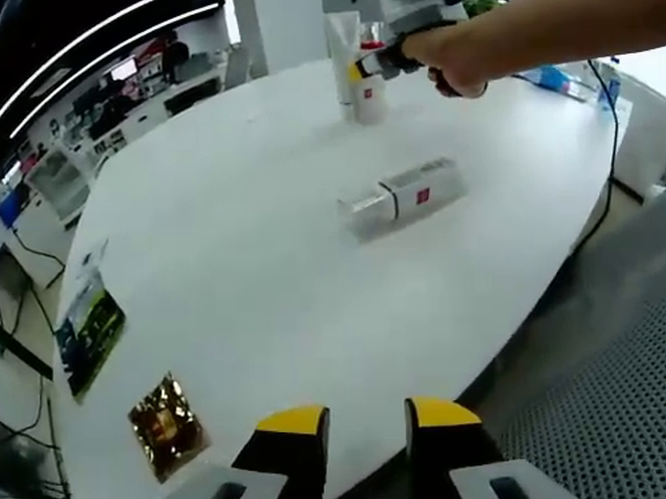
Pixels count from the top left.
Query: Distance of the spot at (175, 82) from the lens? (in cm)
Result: 263.3
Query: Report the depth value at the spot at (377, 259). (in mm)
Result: 216
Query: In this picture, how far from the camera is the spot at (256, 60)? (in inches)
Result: 94.0
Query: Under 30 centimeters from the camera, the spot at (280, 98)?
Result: no
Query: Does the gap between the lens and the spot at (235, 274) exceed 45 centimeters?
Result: no
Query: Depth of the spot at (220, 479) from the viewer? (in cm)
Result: 5.2
